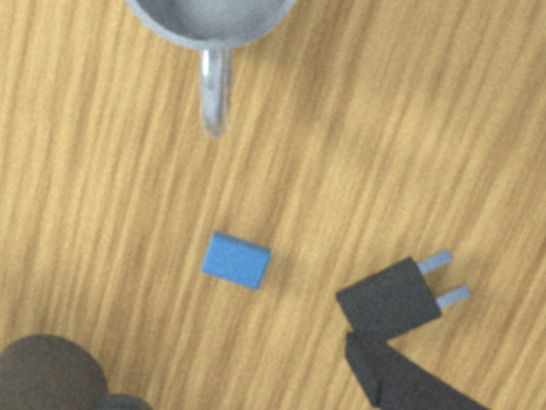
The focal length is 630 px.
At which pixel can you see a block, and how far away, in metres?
(235, 260), 0.332 metres

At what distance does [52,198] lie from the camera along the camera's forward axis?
0.336m

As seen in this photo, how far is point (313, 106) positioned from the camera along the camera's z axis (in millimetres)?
328

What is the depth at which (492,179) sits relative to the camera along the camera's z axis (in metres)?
0.339

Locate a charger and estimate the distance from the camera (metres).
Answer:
(398, 297), 0.334 metres

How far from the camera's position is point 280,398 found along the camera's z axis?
36.8 centimetres

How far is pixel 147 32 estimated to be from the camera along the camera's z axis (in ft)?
1.040

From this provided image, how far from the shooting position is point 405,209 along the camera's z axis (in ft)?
1.122

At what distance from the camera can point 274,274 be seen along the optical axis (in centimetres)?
34.9
